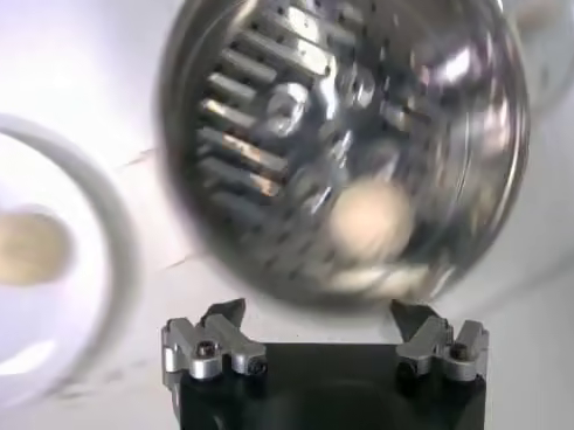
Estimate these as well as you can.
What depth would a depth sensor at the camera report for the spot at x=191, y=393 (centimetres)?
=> Roughly 13.5 cm
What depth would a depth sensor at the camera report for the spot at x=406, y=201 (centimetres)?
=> Roughly 34.4 cm
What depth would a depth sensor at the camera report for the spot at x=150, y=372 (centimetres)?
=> Roughly 48.4 cm
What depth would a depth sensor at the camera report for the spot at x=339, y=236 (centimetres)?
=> Roughly 34.6 cm
